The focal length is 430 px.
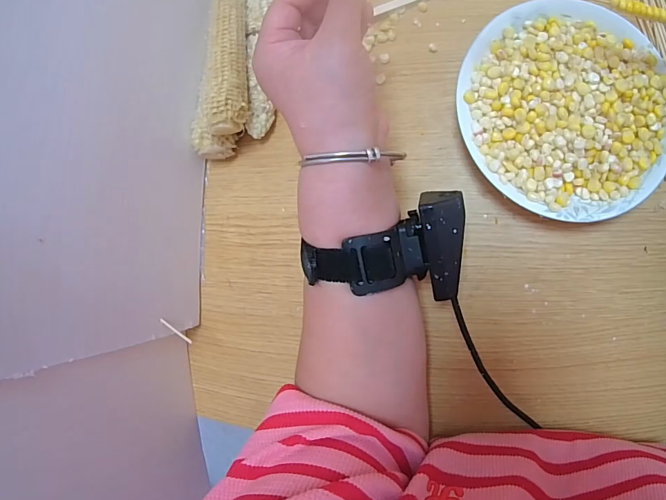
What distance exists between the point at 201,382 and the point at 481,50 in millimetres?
410

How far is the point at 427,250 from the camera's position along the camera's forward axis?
10.55 inches

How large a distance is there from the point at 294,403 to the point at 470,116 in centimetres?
24.1

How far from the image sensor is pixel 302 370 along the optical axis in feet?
0.962

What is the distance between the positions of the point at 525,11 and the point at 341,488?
358 millimetres

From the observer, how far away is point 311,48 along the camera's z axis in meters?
0.217

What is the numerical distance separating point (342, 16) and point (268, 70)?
0.054 m

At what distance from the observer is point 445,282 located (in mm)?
276

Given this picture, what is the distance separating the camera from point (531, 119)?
0.903 ft

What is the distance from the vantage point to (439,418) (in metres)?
0.339

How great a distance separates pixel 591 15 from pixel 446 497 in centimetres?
37.2

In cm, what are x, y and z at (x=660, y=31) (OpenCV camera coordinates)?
(28.6, -18.8, 25.4)

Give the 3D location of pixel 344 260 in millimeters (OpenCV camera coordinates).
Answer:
(7, 6, 253)

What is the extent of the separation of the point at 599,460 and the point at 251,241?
34.5 cm

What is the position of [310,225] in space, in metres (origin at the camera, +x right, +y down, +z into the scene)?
(-0.014, -0.015, 0.258)

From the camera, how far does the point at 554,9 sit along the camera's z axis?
0.882 ft

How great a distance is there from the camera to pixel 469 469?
9.61 inches

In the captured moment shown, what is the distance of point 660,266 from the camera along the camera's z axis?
10.64 inches
